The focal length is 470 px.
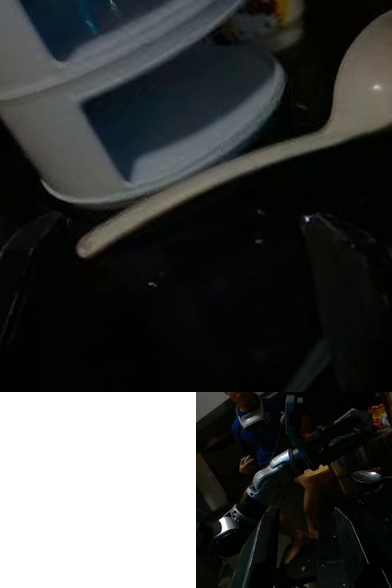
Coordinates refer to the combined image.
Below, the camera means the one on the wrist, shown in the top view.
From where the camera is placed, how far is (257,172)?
0.310 metres

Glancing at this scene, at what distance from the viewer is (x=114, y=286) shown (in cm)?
29.3

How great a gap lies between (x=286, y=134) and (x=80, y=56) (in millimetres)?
160

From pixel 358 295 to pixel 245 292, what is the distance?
174 mm

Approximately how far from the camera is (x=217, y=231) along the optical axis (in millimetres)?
299

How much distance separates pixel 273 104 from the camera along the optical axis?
1.152ft

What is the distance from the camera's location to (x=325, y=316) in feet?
0.328

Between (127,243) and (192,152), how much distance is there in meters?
0.078

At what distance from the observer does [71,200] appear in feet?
1.117

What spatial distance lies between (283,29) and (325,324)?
0.395 metres

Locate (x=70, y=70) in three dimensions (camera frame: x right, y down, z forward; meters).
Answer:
(-0.077, -0.077, 0.279)

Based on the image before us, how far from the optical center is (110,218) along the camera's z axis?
1.077 feet

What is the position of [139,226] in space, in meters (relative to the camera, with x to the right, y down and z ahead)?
(-0.038, 0.021, 0.312)

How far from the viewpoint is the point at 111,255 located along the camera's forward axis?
12.51 inches

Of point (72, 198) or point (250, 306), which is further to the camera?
point (72, 198)

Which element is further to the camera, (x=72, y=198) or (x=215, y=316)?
(x=72, y=198)

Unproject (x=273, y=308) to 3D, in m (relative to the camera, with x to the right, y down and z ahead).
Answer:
(0.038, 0.056, 0.240)

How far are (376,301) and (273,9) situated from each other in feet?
1.322

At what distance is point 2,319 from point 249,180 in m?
0.262

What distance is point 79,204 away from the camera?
13.31 inches
